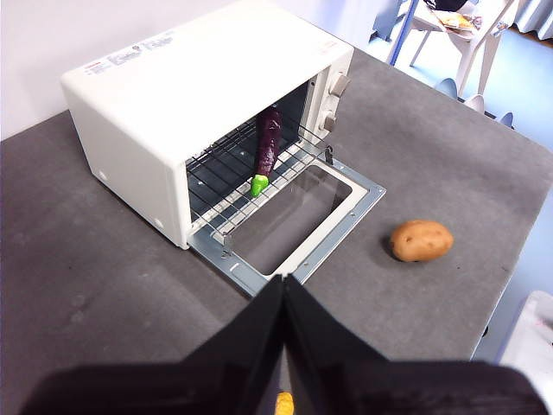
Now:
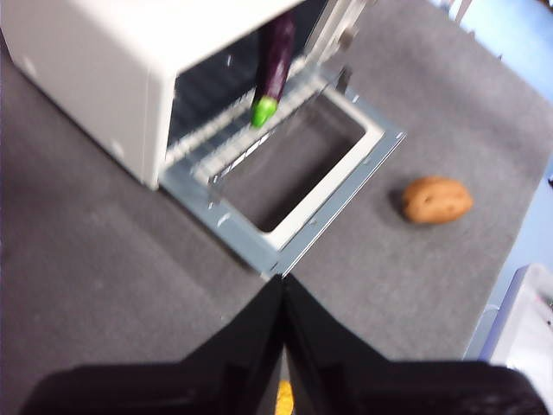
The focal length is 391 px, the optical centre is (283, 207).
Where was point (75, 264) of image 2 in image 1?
[131, 309]
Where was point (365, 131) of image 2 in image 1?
[350, 191]
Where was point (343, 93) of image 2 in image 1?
[331, 165]
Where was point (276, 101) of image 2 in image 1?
[268, 175]
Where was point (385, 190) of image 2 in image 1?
[378, 237]
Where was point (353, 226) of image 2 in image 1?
[349, 268]
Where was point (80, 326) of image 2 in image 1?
[134, 353]
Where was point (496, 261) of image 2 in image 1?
[492, 291]
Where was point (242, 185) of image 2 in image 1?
[254, 243]
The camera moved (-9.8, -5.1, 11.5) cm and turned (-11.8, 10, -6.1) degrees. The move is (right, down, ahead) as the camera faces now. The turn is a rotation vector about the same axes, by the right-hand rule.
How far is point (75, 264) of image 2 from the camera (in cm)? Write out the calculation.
Same point in image 1: (131, 309)
Lens distortion: small
With the camera's turn undone = (131, 309) rotated by (11.8, -10, 6.1) degrees = (45, 210)
Disparity in y = 210 - 264 = -54 px
Pixels from centre = 210 - 207 = 3 px
Depth = (focal length × move down - pixels from centre × move ahead) / disparity = (391 × (-5.1) - 3 × 11.5) / (-54) = (-1994.1 - 34.5) / (-54) = -2028.6 / (-54) = 37.6 cm
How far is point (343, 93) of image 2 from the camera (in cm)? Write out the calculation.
Same point in image 1: (331, 165)
Lens distortion: small
With the camera's turn undone = (331, 165) rotated by (11.8, -10, 6.1) degrees = (272, 83)
Disparity in x = 272 - 343 = -71 px
Pixels from centre = 272 - 283 = -11 px
Depth = (focal length × move right - pixels from centre × move ahead) / disparity = (391 × (-9.8) - (-11) × 11.5) / (-71) = (-3831.8 - (-126.5)) / (-71) = -3705.3 / (-71) = 52.2 cm
